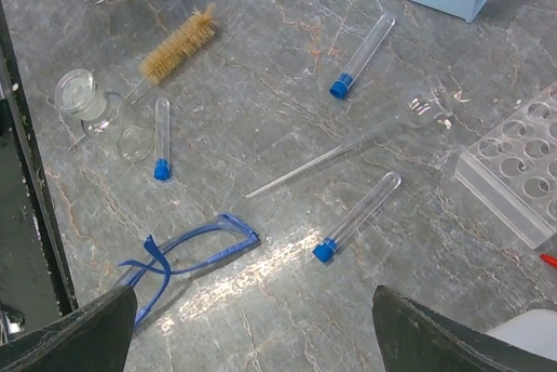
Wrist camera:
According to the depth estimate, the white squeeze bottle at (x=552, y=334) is 230 mm from the camera.
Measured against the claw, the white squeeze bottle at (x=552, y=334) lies right.
